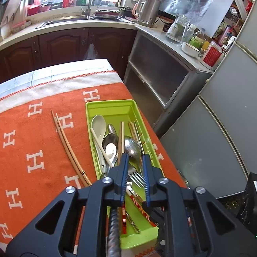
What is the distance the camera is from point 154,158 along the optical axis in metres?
0.230

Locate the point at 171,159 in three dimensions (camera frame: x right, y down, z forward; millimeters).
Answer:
(305, 221, 810)

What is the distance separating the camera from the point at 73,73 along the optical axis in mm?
374

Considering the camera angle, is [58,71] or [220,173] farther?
[220,173]

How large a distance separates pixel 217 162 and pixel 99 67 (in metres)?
0.694

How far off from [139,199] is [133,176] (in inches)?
1.92

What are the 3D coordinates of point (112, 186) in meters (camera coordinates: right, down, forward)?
(-0.011, 0.039, 0.075)

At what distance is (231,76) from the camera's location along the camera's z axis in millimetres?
325

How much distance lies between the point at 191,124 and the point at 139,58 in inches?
24.52

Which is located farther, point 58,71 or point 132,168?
point 58,71

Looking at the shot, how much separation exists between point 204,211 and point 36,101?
1.345 ft

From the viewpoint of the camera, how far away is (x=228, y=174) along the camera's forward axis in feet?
1.357

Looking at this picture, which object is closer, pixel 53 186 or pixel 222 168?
pixel 53 186

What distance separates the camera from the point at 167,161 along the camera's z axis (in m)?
0.278

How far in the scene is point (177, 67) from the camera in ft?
1.813

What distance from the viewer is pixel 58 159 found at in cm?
22.1

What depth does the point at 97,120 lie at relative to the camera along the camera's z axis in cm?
26.0
